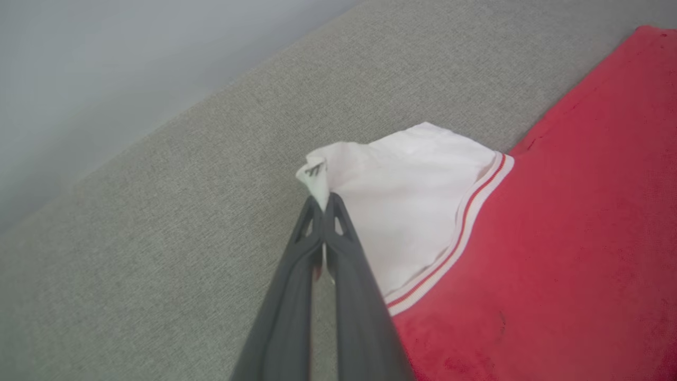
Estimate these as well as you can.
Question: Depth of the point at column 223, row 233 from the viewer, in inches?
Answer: 7.7

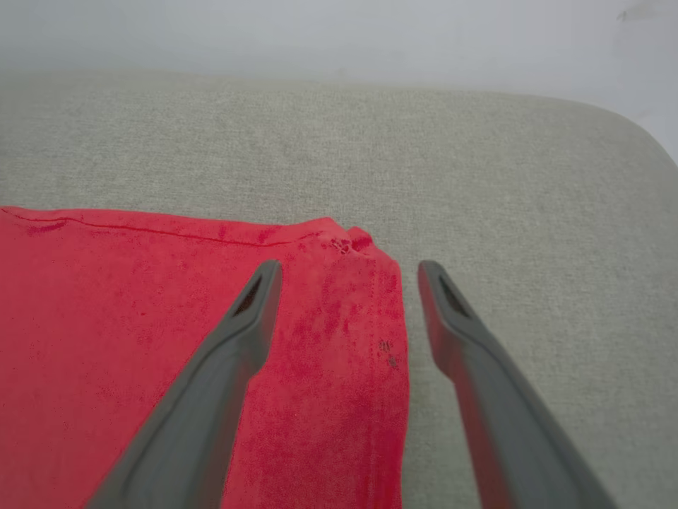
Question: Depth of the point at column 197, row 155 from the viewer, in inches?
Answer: 9.8

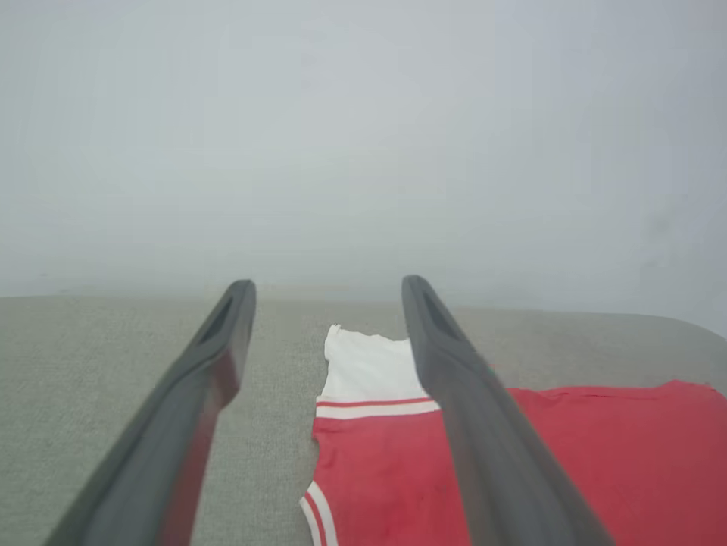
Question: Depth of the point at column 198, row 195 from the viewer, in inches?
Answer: 21.2

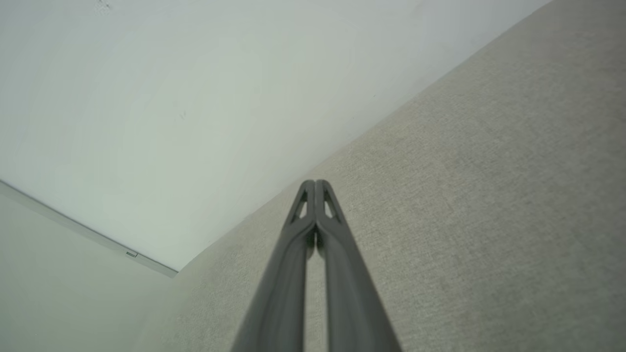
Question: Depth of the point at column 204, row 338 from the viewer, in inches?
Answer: 12.8

